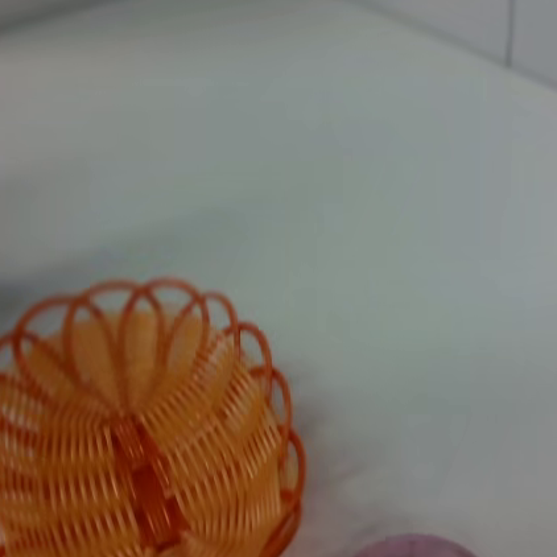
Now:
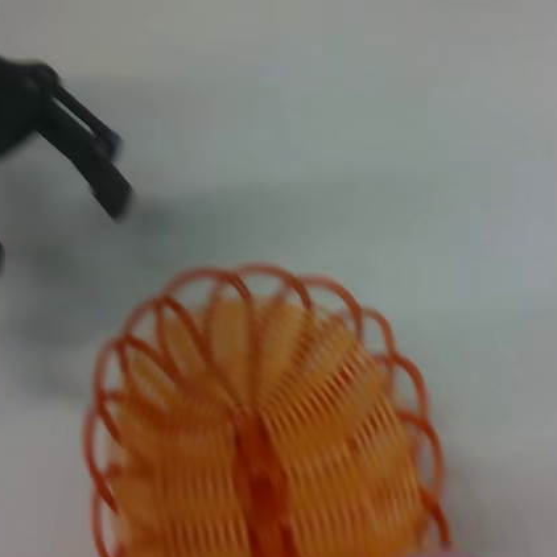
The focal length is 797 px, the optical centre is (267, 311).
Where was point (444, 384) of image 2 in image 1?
[302, 351]
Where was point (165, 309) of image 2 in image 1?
[22, 342]
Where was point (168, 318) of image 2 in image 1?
[26, 350]
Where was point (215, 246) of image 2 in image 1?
[76, 292]
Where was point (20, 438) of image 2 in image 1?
out of view
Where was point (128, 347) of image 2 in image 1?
out of view
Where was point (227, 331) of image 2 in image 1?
[88, 349]
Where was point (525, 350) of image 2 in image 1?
[370, 307]
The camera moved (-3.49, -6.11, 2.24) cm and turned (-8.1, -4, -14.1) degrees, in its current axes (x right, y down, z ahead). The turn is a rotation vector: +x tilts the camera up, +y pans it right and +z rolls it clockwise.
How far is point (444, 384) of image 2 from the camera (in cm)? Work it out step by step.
Same point in image 1: (302, 351)
Lens distortion: small
Without the rotation = (302, 351) rotated by (8.1, 4, 14.1) degrees = (361, 253)
Parallax in y = 253 - 384 = -131 px
Pixels from centre = 253 - 311 = -58 px
Depth = (focal length * move down - pixels from centre * move ahead) / parallax = (797 * (-6.11) - (-58) * 2.24) / (-131) = (-4869.67 - (-129.92)) / (-131) = -4739.75 / (-131) = 36.2 cm
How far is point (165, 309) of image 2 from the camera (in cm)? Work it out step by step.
Same point in image 1: (22, 342)
Lens distortion: small
Without the rotation = (22, 342) rotated by (8.1, 4, 14.1) degrees = (93, 177)
Parallax in y = 177 - 309 = -132 px
Pixels from centre = 177 - 311 = -134 px
Depth = (focal length * move down - pixels from centre * move ahead) / parallax = (797 * (-6.11) - (-134) * 2.24) / (-132) = (-4869.67 - (-300.16)) / (-132) = -4569.51 / (-132) = 34.6 cm
